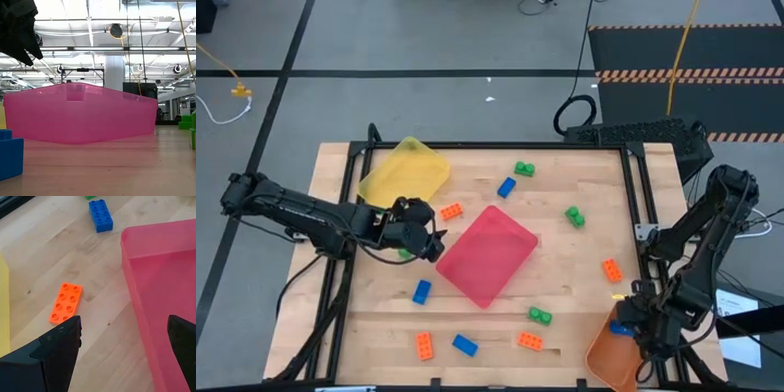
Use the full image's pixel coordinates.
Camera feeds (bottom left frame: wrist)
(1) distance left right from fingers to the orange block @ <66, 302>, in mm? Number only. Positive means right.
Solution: -70
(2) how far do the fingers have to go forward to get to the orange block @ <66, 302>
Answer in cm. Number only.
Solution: 13.9
